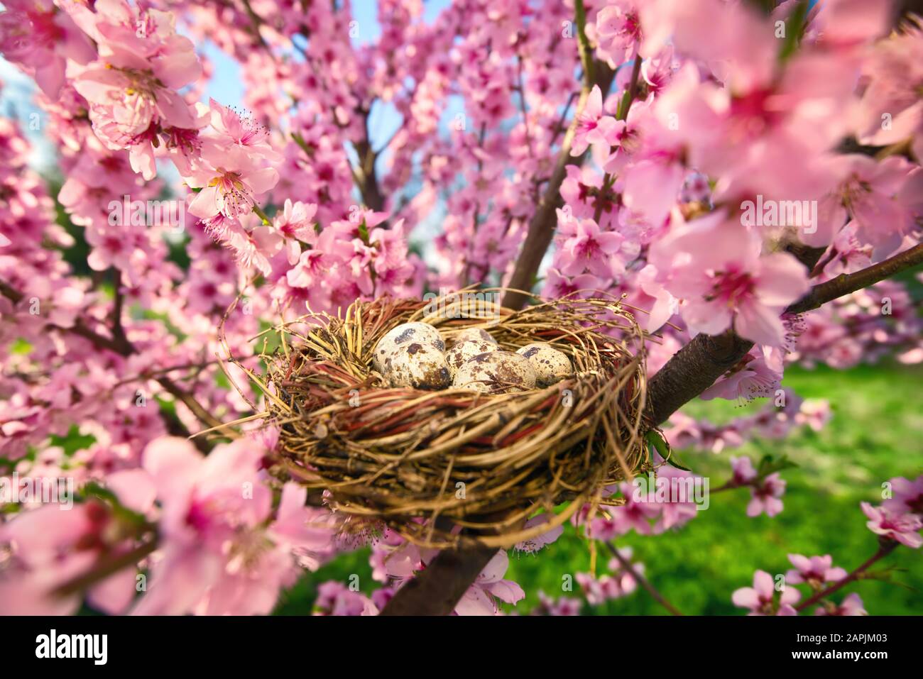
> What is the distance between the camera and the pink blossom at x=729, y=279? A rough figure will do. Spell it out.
Fourteen centimetres.
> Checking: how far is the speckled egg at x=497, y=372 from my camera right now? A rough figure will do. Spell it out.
Twenty-two centimetres.
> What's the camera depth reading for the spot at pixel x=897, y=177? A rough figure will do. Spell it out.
Thirteen centimetres.
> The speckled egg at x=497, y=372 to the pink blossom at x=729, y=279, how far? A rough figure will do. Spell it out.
Ten centimetres.
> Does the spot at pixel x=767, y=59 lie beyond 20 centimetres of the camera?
Nope.
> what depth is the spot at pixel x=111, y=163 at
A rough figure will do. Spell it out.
Thirty centimetres.
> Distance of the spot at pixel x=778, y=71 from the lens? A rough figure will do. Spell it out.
Ten centimetres.
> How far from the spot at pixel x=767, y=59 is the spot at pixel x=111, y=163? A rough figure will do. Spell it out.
Thirty-two centimetres.
